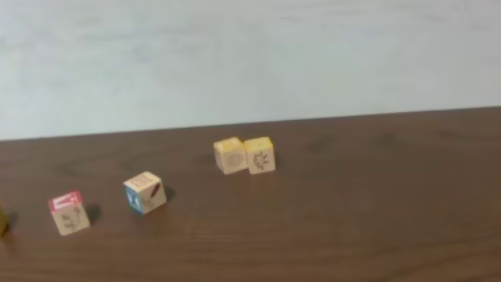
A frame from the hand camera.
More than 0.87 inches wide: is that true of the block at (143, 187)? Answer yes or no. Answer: yes
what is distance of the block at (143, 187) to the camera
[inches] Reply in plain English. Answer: It's 17.0 inches away.
